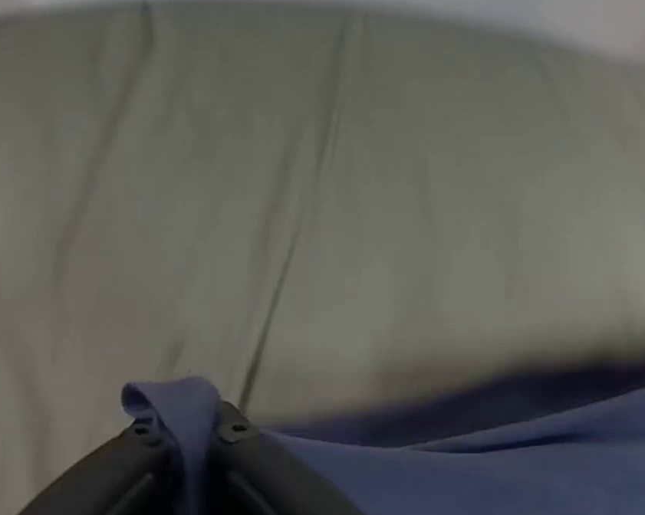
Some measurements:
How far does the camera sit from the point at [553, 150] in inches? Number only. 17.4
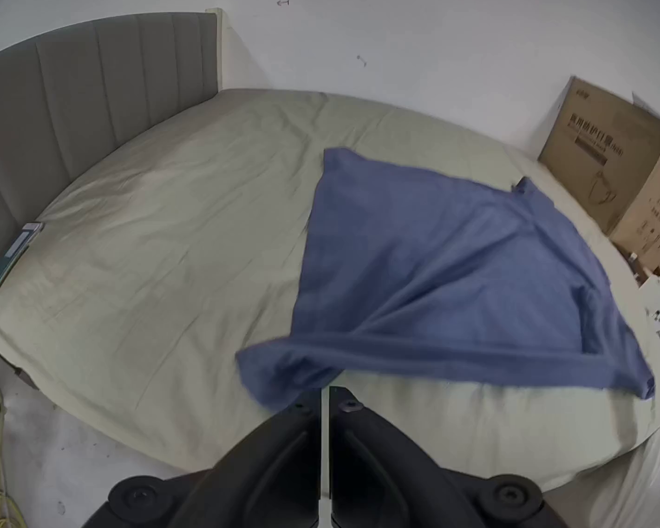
How far does the camera sit from the point at [318, 260] in inches? Number only. 11.1
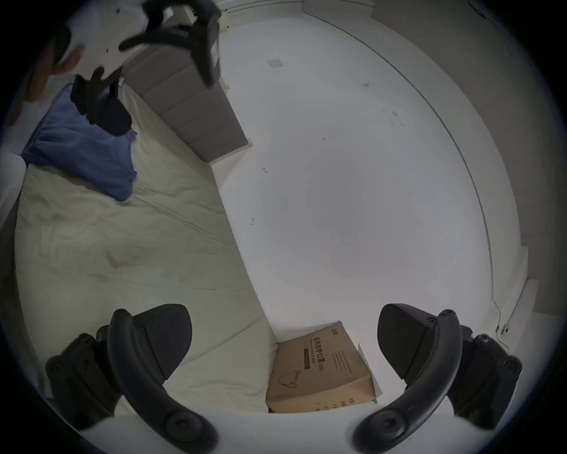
How far does the camera sit from the point at [336, 257] in inches? Number only. 43.9
